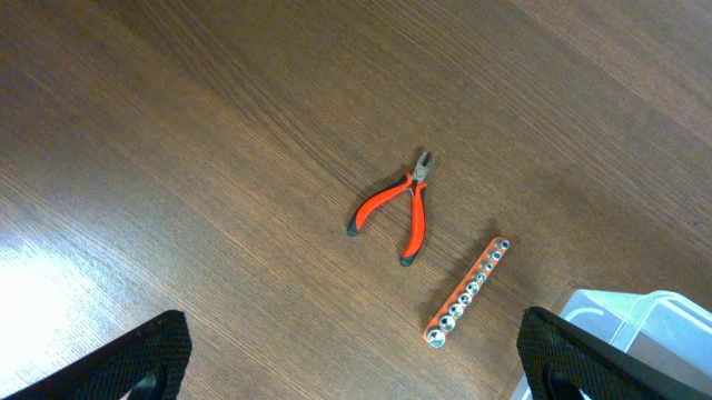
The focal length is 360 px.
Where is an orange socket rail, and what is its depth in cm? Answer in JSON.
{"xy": [443, 322], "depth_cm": 33.2}
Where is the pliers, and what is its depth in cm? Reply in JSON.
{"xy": [412, 183], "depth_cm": 35.1}
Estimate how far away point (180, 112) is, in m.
0.36
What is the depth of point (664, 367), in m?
0.35
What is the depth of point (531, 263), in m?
0.35
